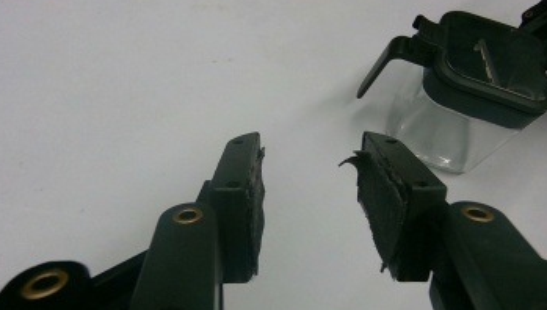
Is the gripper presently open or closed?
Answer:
It is open.
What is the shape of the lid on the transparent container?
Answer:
The lid is roughly rectangular with rounded corners.
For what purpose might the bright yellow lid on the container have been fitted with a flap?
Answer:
The lid is black, not yellow.
Which object, the latch at (384, 63) or the spot at pixel (47, 69), has more distance to the camera? Answer in a sentence.
Answer:
The spot at pixel (47, 69) is farther.
how far away is the container at (456, 132) from the camera in this shot
Round it. Answer in a sentence.
Answer:
The camera is 24 cm from the container at (456, 132).
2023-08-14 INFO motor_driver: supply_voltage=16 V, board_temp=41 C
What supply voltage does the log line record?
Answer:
16 V
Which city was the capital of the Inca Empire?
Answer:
Cusco
